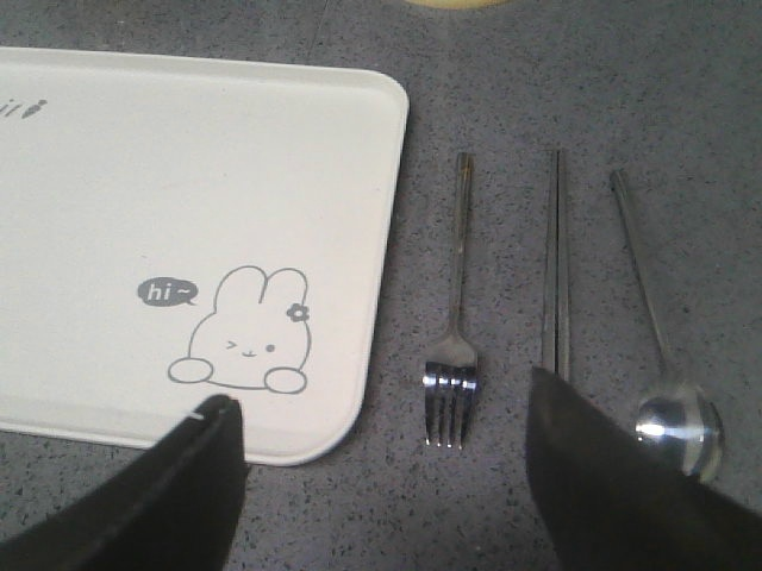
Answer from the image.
### After a 180-degree roll of the camera about its lens axis, is the silver fork at (450,383) pictured to the left or right of the spoon at (679,422)?
A) right
B) left
A

### Hit the white plate at (197,205) from its left side, as seen in the image: would it move toward the picture's middle?
A) yes
B) no
A

### If I flick the spoon at (679,422) sideways toward whichever left-or-right border of the image is farthest, does it go left or right?
A) left
B) right
A

